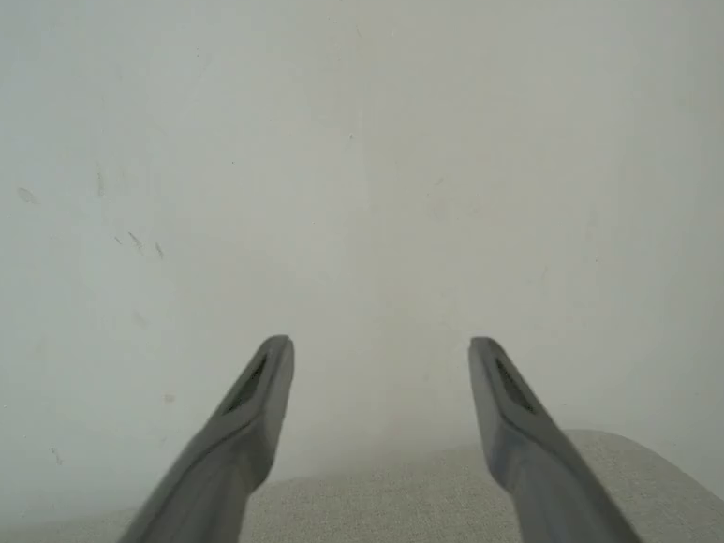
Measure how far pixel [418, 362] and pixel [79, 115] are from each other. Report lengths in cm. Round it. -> 38 centimeters
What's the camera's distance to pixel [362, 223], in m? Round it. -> 0.44 meters
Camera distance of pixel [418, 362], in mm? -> 487 millimeters
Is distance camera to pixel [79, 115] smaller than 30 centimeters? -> nope
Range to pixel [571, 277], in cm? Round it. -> 48 centimeters
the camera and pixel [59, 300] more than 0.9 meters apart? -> nope
